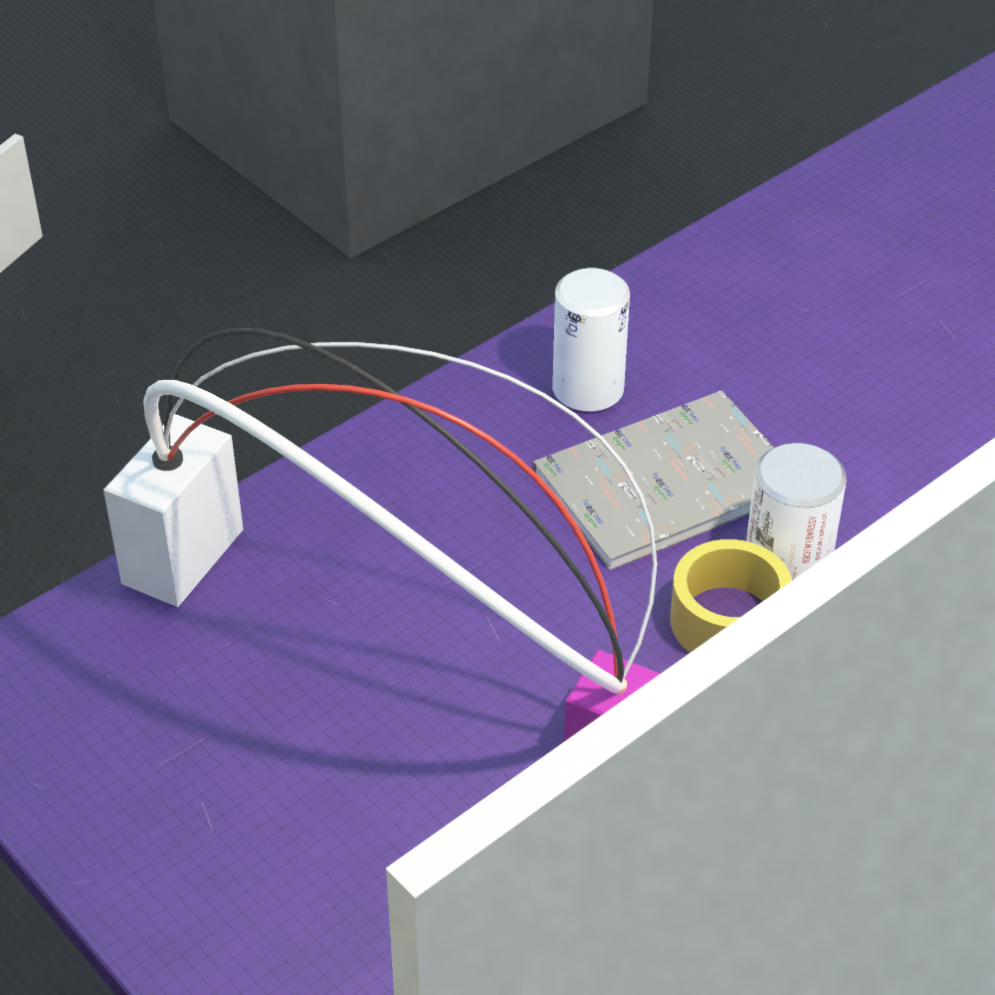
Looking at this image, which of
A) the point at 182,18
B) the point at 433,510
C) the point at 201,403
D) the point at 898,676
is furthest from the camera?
the point at 182,18

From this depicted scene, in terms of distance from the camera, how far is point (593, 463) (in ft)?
5.97

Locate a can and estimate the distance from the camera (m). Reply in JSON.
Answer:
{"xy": [590, 339], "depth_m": 1.819}

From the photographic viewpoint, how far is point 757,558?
169.6 cm

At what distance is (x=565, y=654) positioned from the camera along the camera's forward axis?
1497mm

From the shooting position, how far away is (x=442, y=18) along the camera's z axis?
288.2 cm

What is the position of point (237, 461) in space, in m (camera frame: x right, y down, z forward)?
(-0.347, -0.048, 2.736)

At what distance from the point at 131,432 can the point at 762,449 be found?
47.01 inches

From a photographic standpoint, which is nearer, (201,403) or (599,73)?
(201,403)

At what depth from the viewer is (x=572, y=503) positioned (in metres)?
1.78

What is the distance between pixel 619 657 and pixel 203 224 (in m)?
1.72

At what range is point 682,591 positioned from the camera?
5.464 feet

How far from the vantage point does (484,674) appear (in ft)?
5.47

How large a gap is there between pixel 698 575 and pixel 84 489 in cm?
122.0

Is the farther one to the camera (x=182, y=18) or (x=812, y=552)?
(x=182, y=18)

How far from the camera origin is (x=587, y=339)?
1819 mm

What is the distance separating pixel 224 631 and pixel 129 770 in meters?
0.15

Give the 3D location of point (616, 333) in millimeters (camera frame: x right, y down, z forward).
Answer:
(106, -145, 1824)
